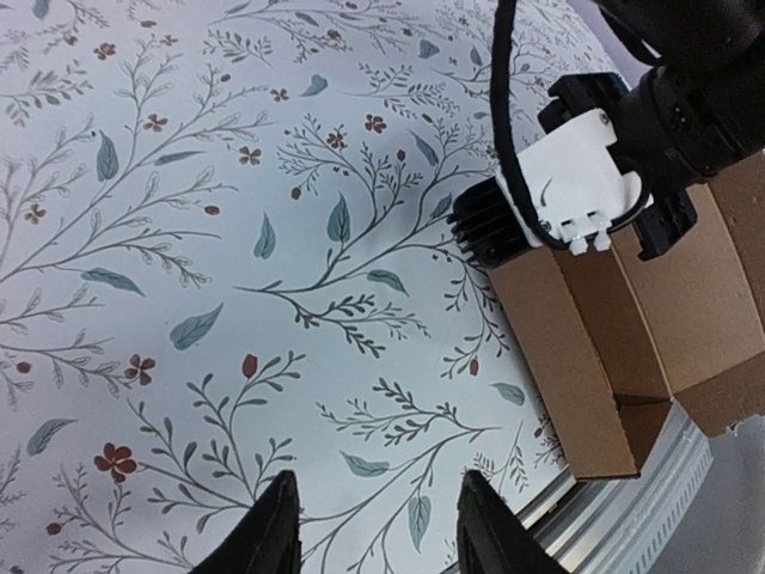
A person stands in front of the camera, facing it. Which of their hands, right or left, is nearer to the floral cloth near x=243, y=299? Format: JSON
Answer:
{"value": "right"}
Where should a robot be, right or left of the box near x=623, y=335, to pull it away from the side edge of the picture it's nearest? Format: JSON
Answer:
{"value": "left"}
